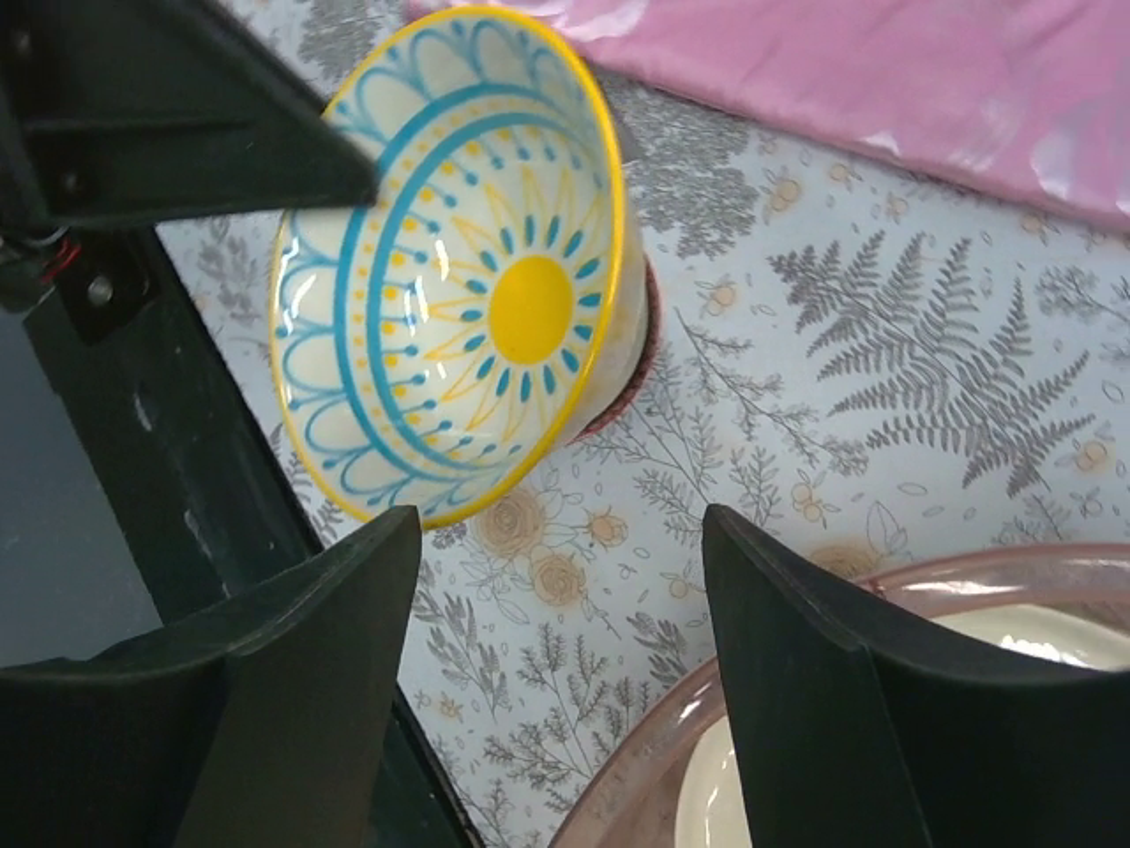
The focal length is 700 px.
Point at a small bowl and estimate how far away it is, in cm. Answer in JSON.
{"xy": [461, 318], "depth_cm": 20.5}
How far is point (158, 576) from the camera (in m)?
0.445
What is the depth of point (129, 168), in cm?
17.2
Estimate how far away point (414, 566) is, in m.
0.144
